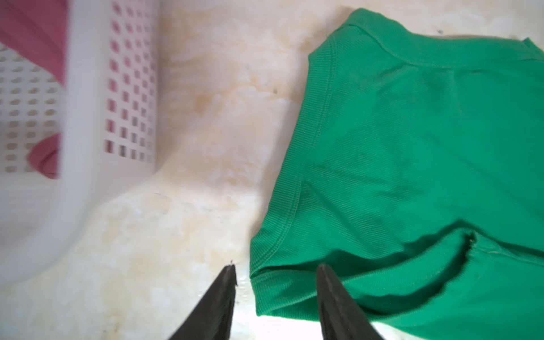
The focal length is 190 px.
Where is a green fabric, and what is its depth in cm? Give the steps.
Pixel: (407, 197)
Edge pixels: (391, 325), (431, 38)
Span in the image = √((431 − 391)² + (325 − 38)²) = 290 px
Real span ≈ 24.6 cm
Distance = focal length × real span / span in the image = 190 × 24.6 / 290 = 16.1 cm
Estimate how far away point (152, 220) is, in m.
0.174
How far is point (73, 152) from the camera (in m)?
0.078
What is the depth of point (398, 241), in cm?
17.1
